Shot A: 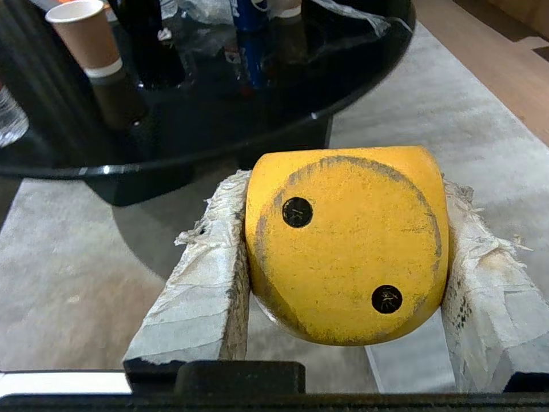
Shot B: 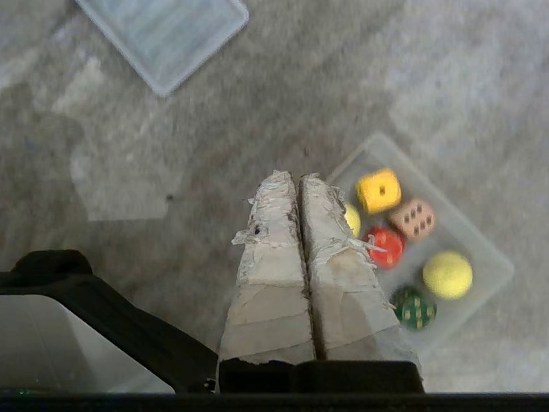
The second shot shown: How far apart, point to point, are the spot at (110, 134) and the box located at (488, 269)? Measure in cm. 58.2
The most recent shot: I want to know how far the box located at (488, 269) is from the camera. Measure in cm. 49.9
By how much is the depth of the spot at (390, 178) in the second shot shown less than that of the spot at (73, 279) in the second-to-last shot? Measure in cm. 38.1
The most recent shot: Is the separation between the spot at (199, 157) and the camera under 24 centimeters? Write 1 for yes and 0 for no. 0
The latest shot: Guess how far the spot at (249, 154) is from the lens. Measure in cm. 56.0
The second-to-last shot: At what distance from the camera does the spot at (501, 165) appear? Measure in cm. 95.4
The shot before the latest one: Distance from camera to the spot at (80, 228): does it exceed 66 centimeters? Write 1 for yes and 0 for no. 1
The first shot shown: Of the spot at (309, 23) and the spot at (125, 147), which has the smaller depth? spot at (125, 147)
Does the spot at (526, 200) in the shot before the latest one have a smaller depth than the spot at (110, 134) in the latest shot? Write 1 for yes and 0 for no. 0
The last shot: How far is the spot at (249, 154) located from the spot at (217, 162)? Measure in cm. 5.1
